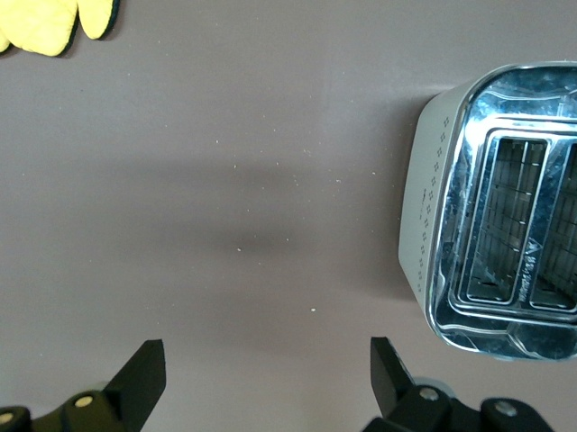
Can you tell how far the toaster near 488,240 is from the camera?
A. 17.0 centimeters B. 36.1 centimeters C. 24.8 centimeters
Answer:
B.
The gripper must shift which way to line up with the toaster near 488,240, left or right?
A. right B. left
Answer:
A.
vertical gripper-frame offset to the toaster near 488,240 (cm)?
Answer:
1.2 centimeters up
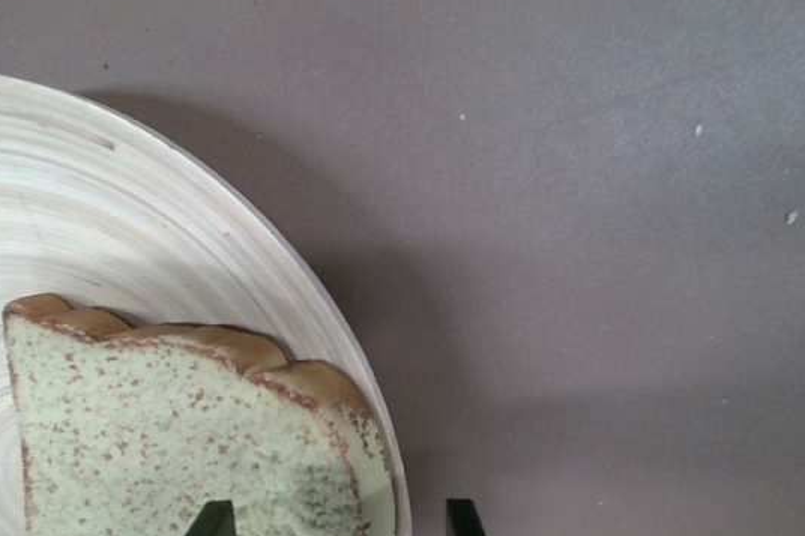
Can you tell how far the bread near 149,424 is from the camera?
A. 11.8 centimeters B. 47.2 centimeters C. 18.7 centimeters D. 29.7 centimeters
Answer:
C.
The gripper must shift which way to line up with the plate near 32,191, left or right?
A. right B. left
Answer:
B.
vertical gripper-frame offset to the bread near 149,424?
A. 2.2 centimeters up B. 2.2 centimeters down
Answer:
A.
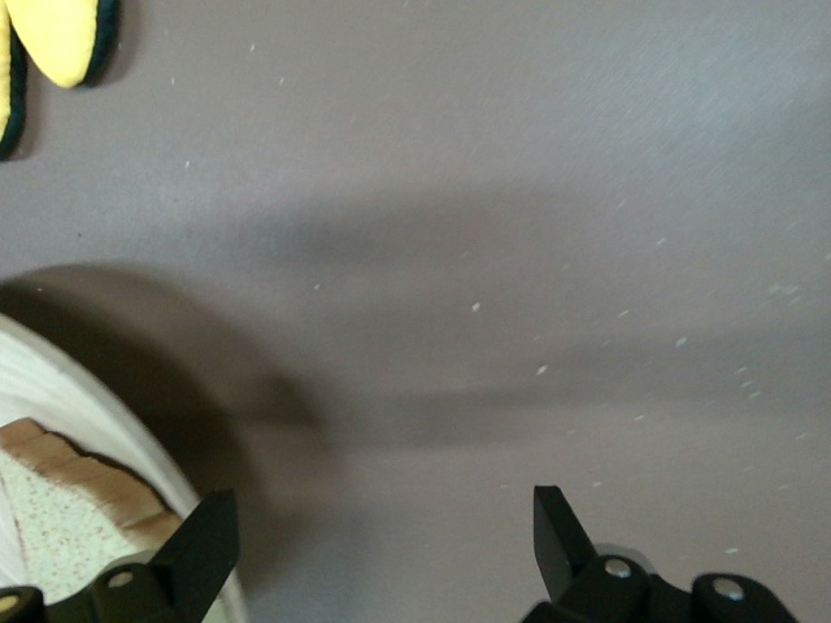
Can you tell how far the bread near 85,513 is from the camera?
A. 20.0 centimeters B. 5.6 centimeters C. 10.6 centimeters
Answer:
A.
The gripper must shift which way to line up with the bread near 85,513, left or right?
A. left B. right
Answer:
A.
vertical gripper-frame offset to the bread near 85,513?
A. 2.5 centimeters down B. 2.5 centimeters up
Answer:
A.
